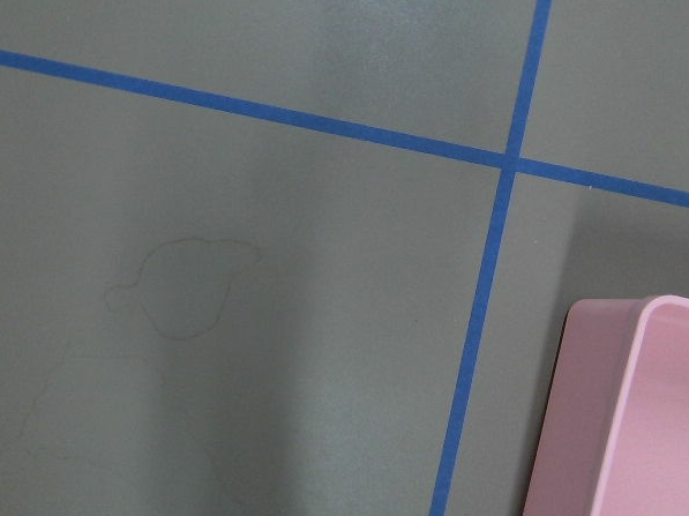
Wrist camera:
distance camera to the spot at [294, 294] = 359 mm.
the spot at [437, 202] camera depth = 360 mm.
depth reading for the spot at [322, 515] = 360 mm.
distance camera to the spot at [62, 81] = 357 mm.
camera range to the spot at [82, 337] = 358 mm.
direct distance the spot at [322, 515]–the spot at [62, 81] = 340 mm.
